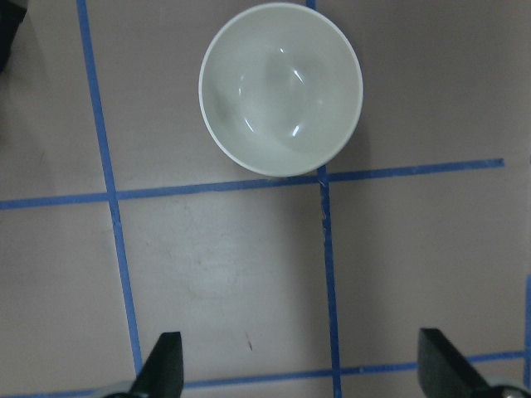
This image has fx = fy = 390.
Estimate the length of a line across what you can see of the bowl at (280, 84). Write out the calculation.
Actual size ~ 15.4 cm
Opposite edges: (198, 89), (362, 89)
Apparent size = 362 - 198 = 164 px
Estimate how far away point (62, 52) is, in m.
0.404
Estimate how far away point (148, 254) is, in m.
0.463
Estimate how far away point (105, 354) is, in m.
0.497
